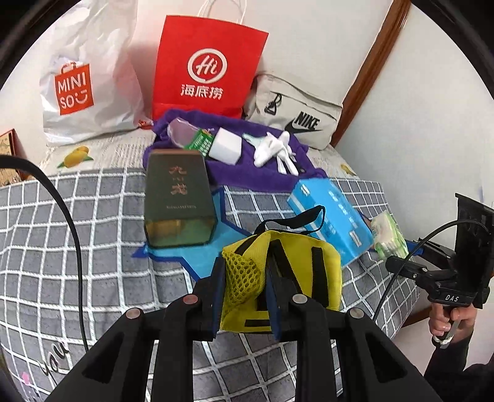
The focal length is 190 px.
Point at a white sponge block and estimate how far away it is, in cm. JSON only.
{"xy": [227, 148], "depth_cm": 31.3}
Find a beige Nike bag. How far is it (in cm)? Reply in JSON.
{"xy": [293, 114], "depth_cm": 45.2}
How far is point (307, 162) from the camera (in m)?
0.410
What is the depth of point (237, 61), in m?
0.314
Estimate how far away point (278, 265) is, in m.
0.122
